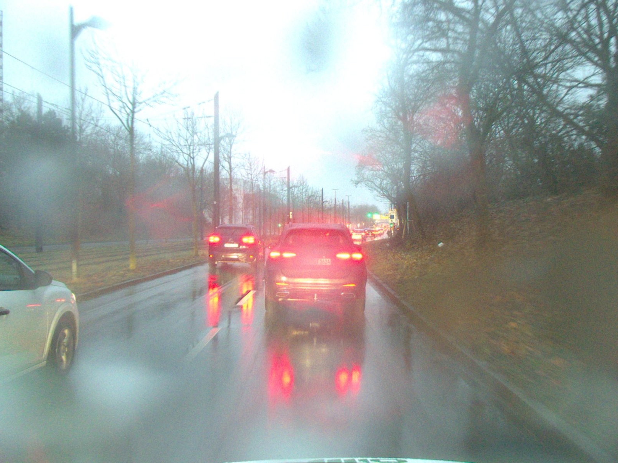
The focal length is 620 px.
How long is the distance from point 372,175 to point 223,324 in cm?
342

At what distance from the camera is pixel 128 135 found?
20156 mm

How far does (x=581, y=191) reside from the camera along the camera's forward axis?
1635 centimetres

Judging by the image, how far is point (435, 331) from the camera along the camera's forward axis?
877 cm

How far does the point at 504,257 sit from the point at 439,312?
351cm

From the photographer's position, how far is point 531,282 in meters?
10.5

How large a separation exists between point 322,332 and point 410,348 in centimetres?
149

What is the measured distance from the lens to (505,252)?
1332cm

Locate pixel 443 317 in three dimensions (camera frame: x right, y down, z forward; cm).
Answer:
(213, 130, 985)

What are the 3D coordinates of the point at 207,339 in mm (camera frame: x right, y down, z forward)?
(-1412, 1443, 8771)

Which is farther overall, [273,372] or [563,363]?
[273,372]

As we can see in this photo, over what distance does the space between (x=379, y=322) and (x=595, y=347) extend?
4.48 m

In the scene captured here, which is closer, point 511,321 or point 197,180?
point 511,321

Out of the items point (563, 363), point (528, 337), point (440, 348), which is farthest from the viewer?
point (440, 348)

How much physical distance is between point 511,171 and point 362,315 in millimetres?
16400

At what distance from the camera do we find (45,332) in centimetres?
571

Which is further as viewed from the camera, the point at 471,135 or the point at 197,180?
the point at 197,180

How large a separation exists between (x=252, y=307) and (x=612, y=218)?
6.53 meters

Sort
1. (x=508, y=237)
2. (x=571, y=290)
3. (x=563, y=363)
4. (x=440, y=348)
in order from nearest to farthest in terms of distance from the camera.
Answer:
(x=563, y=363)
(x=440, y=348)
(x=571, y=290)
(x=508, y=237)

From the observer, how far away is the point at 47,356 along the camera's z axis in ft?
18.3

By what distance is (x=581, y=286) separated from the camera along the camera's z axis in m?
8.63

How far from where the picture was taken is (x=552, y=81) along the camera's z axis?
19.4m

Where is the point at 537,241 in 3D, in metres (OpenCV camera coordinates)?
(4.85, 0.20, 13.15)
